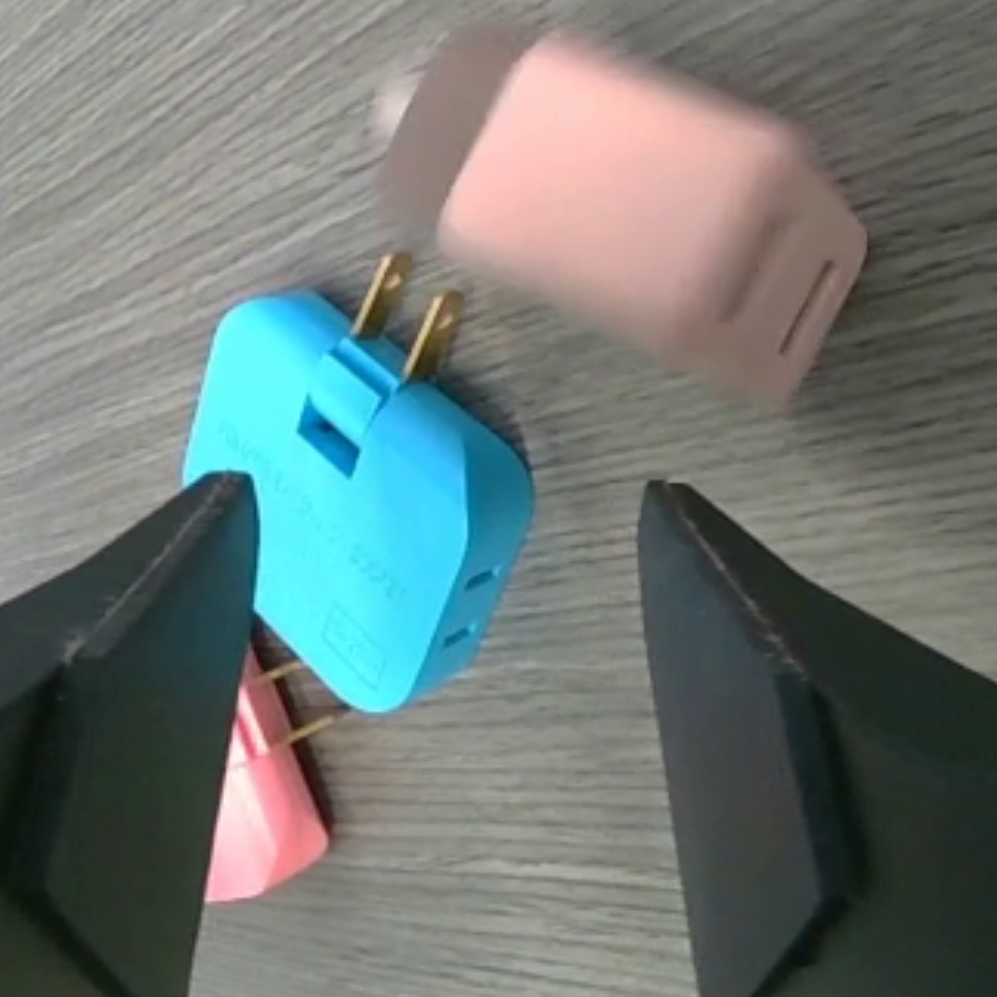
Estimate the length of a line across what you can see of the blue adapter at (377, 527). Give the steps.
Physical span ≈ 7.0 cm
Edges: (284, 296), (440, 684)
Span in the image = √((440 - 284)² + (684 - 296)²) = 418 px
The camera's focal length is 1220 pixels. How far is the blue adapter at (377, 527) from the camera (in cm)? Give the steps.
Depth = focal length · physical span / span in the image = 1220 · 7.0 / 418 = 20.4 cm
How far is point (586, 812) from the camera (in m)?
0.20
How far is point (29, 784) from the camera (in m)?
0.07
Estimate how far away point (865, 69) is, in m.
0.14
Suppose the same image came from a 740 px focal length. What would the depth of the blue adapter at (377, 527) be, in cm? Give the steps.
Depth = focal length · physical span / span in the image = 740 · 7.0 / 418 = 12.4 cm
